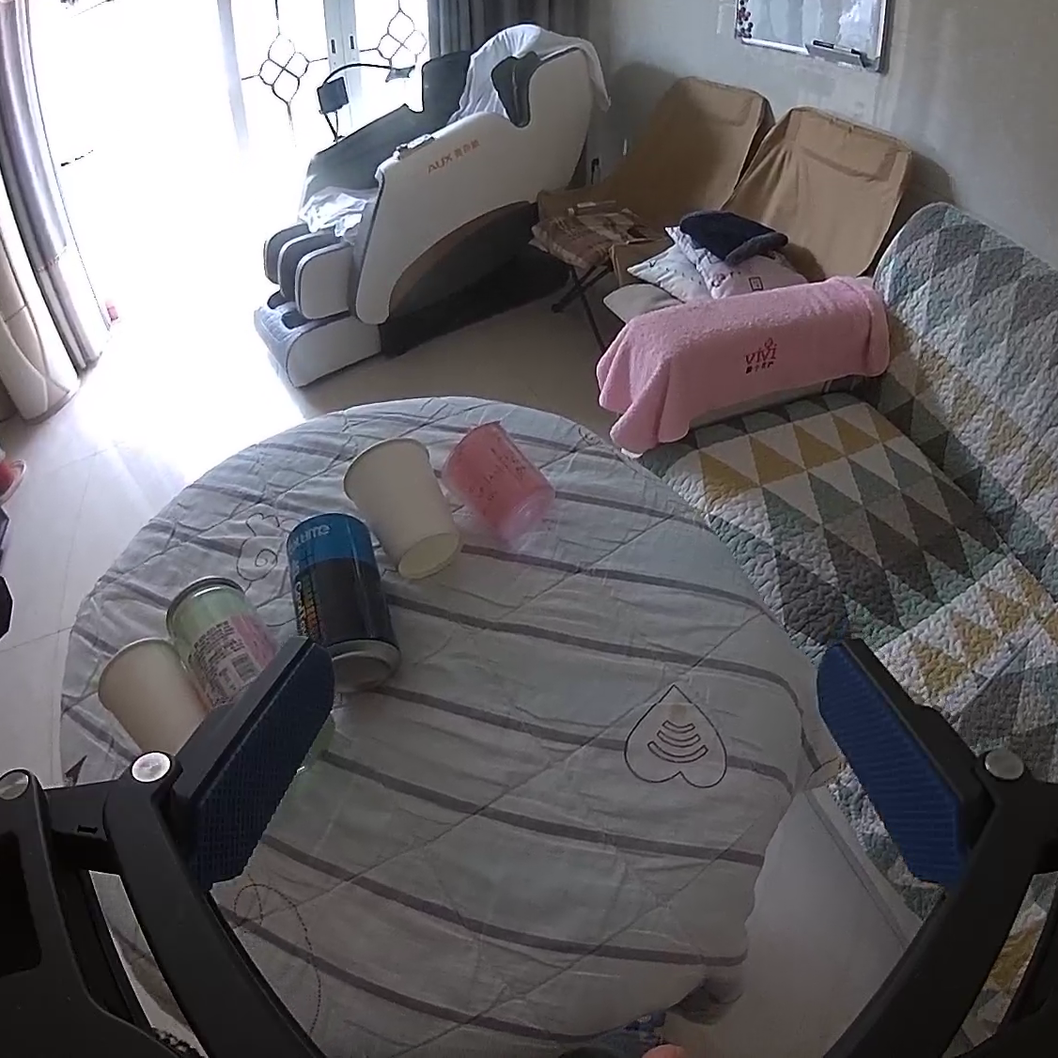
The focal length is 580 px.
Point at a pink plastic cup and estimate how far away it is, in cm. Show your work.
Location: (490, 474)
Endpoints: (461, 440), (534, 525)
Size in pixels = sqrt((534 - 461)^2 + (525 - 440)^2) = 112 px
Actual size ≈ 8.5 cm
Depth = focal length * actual size / size in pixels = 580 * 8.5 / 112 = 44.0 cm
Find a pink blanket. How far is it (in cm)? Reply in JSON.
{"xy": [678, 364], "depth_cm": 93.4}
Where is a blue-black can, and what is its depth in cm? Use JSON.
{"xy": [334, 572], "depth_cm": 35.4}
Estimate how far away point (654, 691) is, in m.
0.359
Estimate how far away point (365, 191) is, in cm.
190.0
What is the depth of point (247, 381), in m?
1.868
